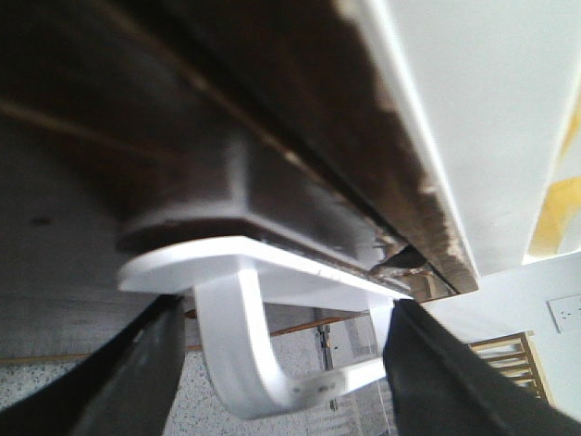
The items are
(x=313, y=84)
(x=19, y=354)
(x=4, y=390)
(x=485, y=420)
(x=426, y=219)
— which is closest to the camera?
(x=313, y=84)

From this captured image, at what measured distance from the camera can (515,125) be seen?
0.293 feet

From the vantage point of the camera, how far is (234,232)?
92mm

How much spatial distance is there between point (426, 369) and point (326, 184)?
47 millimetres

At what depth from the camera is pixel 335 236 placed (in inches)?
4.31

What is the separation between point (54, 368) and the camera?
0.803 ft

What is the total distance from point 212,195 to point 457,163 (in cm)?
5.9

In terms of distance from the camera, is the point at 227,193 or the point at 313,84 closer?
the point at 313,84

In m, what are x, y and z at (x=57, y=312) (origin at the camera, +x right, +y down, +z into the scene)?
(-0.065, 0.026, 0.130)

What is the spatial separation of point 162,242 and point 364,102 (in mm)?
52

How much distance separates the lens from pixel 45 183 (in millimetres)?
59

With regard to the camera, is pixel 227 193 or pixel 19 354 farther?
pixel 19 354

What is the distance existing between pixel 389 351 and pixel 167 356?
57mm

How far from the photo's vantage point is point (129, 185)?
64 mm

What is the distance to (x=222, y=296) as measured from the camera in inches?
4.04

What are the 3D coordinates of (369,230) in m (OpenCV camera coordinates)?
(0.019, 0.003, 0.111)

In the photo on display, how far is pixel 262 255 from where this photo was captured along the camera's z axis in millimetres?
96

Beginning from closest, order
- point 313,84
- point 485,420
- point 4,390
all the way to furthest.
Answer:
point 313,84, point 485,420, point 4,390

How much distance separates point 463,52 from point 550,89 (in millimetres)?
27

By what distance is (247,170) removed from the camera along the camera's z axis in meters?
0.066

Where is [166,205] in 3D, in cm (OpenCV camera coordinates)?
(-2.0, -0.2, 7.3)

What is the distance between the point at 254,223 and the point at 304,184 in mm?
18

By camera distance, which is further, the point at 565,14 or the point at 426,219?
the point at 426,219
